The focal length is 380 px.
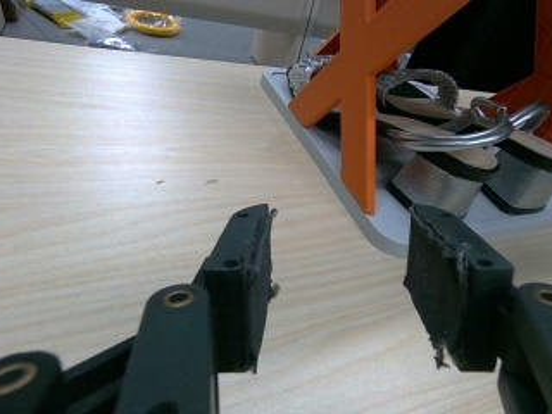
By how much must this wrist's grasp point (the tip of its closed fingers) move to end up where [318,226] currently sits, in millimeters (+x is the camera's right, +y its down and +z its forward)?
(8, 6, 135)

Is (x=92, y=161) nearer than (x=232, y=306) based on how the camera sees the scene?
No

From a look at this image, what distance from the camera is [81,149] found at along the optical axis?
254mm

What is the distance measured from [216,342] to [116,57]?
1.184 ft

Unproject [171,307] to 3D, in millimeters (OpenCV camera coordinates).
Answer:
(-18, 18, 67)

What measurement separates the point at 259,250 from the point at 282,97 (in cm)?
29.4

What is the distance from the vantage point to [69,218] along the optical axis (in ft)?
0.690

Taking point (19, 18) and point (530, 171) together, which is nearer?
point (530, 171)

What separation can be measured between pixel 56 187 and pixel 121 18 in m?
2.149

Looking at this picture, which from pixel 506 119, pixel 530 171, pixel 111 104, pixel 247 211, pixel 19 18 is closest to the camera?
pixel 247 211

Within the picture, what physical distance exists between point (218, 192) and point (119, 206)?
59 millimetres

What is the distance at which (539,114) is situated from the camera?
0.270 m

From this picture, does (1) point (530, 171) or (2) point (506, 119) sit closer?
(2) point (506, 119)

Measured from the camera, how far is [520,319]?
60 mm

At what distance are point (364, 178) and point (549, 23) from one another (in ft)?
0.852

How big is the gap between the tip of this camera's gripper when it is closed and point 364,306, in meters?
0.110

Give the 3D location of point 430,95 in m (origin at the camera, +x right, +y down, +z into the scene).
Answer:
(0.191, -0.138, 0.447)

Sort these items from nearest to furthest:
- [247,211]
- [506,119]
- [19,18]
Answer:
[247,211] → [506,119] → [19,18]

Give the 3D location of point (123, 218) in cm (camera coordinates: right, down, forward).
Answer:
(-8.5, 0.6, 21.8)

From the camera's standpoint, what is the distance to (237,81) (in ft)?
1.260

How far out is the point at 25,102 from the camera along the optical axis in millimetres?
279

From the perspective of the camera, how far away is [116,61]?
359 mm

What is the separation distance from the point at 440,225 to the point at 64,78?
0.328m

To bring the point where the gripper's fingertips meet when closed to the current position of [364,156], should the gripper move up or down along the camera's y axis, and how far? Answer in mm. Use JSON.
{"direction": "up", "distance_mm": 42}

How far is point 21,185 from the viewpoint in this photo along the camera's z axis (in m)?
0.221

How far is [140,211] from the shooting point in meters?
0.225

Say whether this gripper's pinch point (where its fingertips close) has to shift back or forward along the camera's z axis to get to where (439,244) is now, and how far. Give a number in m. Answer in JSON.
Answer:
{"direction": "back", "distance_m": 0.031}
